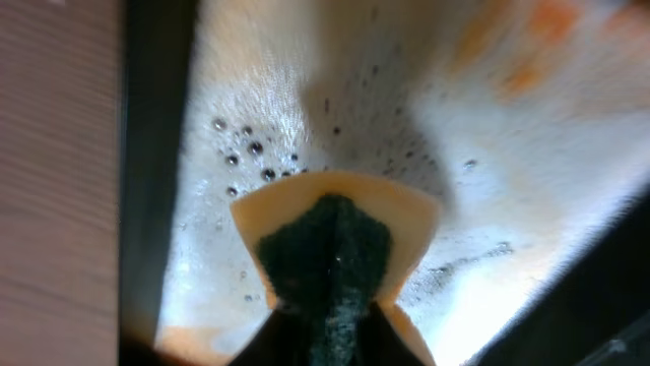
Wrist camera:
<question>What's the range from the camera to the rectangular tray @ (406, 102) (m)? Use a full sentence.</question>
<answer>The rectangular tray @ (406, 102) lies at roughly 0.118 m from the camera.</answer>
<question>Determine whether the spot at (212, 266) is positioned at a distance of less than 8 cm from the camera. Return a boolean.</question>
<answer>False</answer>
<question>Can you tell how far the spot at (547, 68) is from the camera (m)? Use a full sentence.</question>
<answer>From the lens, the spot at (547, 68) is about 0.108 m away.</answer>
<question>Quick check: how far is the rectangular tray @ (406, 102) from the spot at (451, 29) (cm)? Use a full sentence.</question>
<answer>A string stretched from the rectangular tray @ (406, 102) to the spot at (451, 29) would measure 2.6 cm.</answer>
